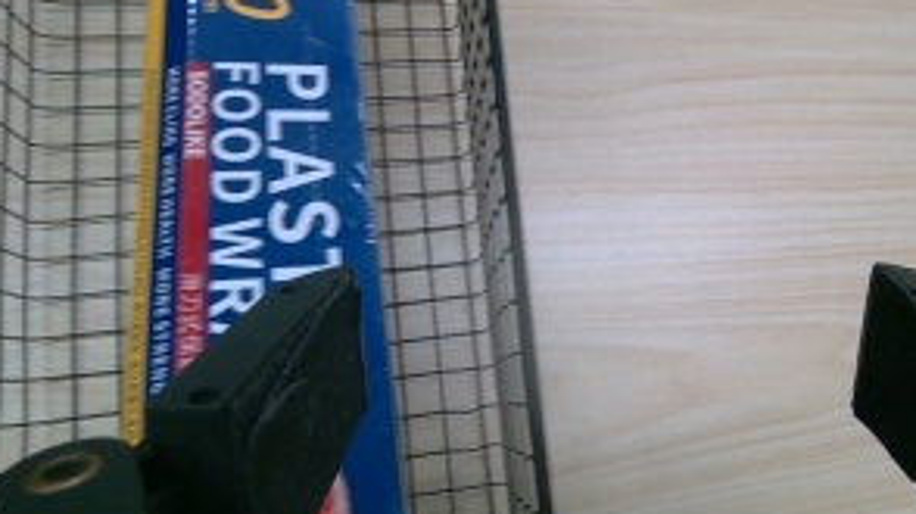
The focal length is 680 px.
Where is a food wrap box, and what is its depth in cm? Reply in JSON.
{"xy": [253, 210], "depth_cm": 14.6}
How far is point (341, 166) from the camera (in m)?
0.156
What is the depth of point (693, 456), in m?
0.250
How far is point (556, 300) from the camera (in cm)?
25.1
